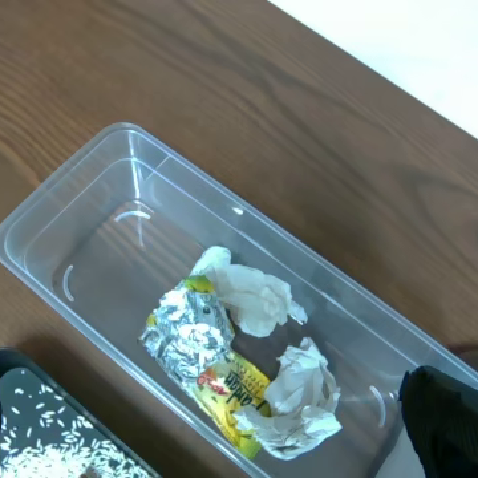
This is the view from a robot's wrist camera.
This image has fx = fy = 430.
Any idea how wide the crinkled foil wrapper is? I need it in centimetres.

6.6cm

